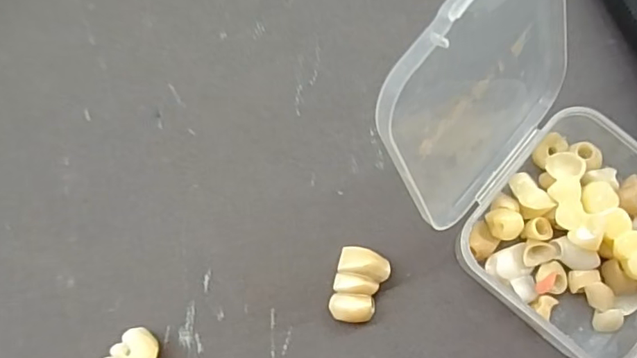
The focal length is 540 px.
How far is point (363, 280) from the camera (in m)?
0.147
